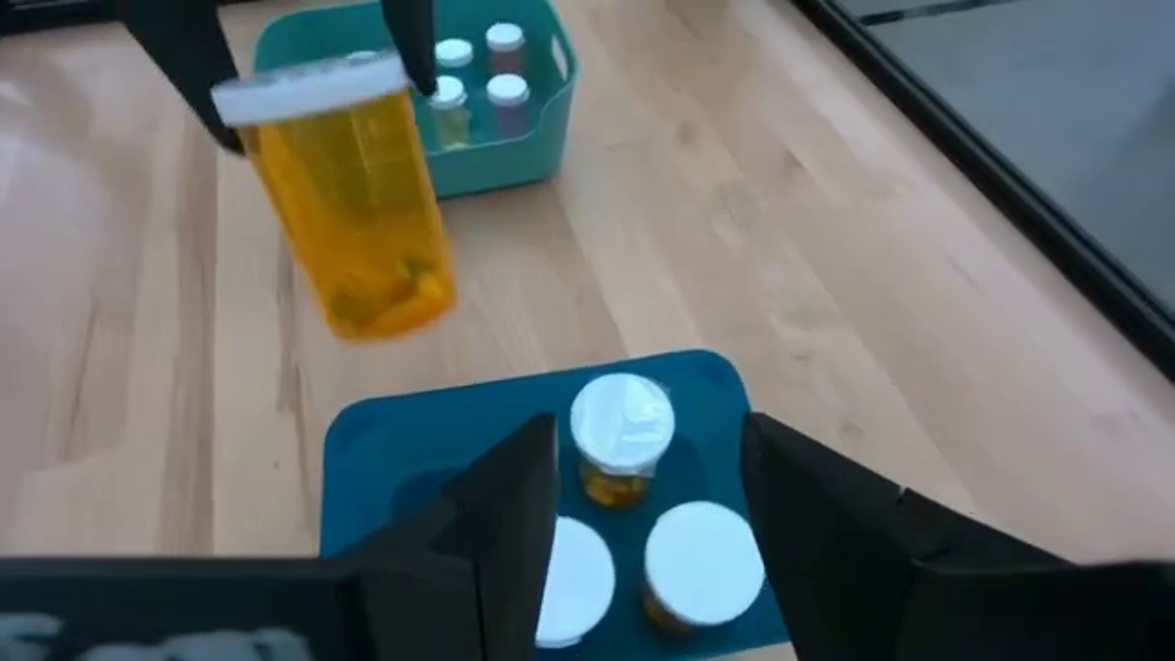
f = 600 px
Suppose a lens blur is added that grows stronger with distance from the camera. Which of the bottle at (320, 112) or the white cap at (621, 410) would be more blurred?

the white cap

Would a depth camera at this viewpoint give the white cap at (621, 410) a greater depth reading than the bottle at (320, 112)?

yes

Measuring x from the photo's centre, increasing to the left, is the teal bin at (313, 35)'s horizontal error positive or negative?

positive

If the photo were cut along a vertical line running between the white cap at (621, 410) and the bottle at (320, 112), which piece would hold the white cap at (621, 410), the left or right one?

right

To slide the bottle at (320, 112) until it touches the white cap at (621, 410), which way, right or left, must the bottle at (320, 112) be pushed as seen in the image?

right

